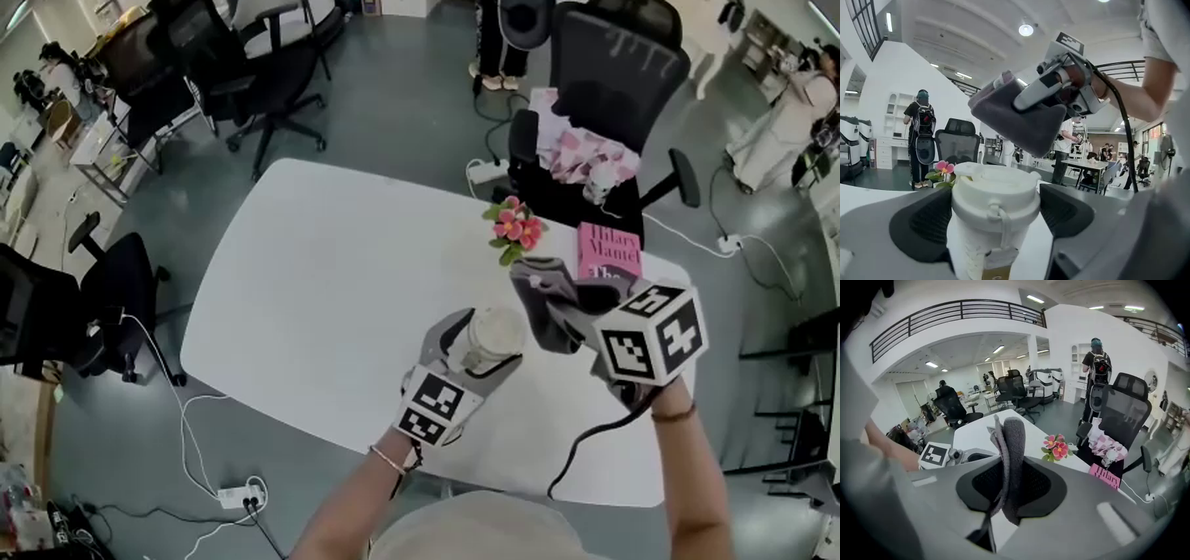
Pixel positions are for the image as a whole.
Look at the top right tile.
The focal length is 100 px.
Input: Give me the direct distance from the cloth at pixel column 1019, row 114 to the spot at pixel column 931, row 88. Report lengths in m. Leave out the unit.
Output: 3.39
Input: Give me the direct distance from the spot at pixel column 969, row 86 to the spot at pixel column 1001, row 62. Report lengths in m. Leave out the unit.
Output: 2.91
Input: Give me the direct distance from the spot at pixel column 1038, row 58 to the spot at pixel column 1024, row 47. Report lengths in m. Leave out the unit.
Output: 1.07
Input: Give me the direct distance from the spot at pixel column 1059, row 58 to the spot at pixel column 974, row 159. Report lengths in m. Leave out the unit.
Output: 1.15
Input: In this image, is the spot at pixel column 974, row 159 over 3 metres away from the camera? Answer yes or no.
Output: no
Input: What's the camera depth reading for the cloth at pixel column 1019, row 114 (m)? Leave out the unit.
Output: 0.15
